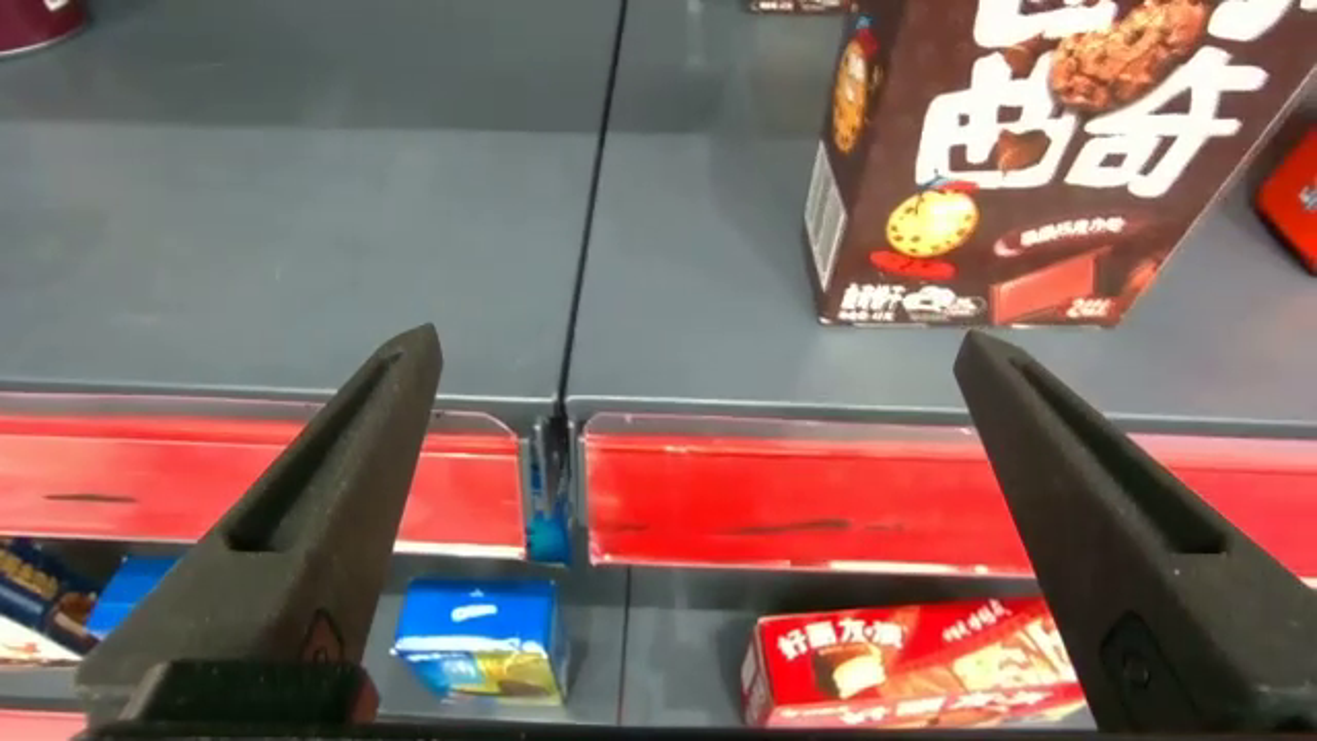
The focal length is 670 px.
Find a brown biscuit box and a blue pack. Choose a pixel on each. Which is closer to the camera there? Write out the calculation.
Brown biscuit box: pixel (1029, 167), depth ≈ 15.5 cm
Blue pack: pixel (478, 632), depth ≈ 41.4 cm
Depths: 15.5 < 41.4
Closer to the camera: brown biscuit box
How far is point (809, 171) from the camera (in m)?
0.245
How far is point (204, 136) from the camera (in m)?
0.261
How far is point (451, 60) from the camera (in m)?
0.295
